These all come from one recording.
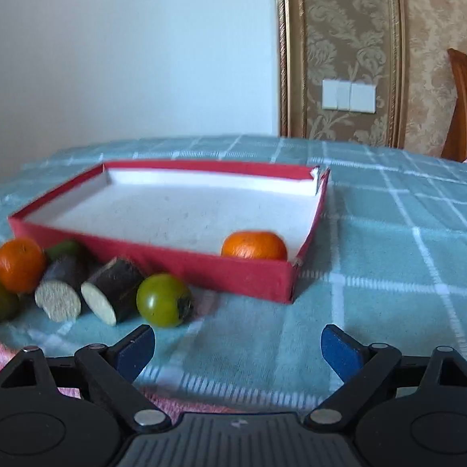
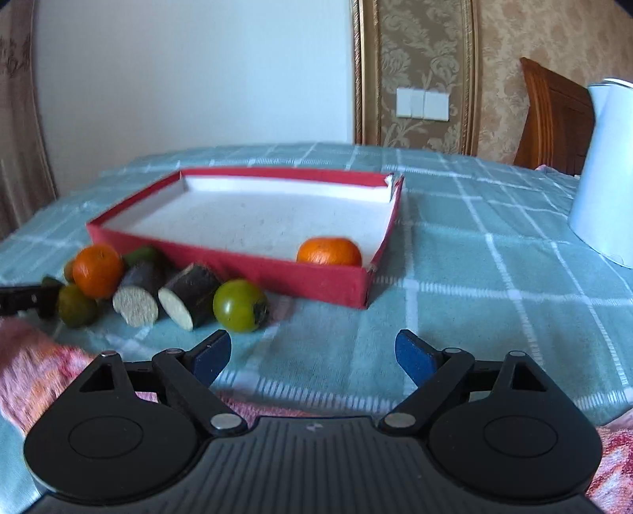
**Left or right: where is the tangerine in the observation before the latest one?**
left

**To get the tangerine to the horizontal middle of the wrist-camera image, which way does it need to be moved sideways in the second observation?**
right

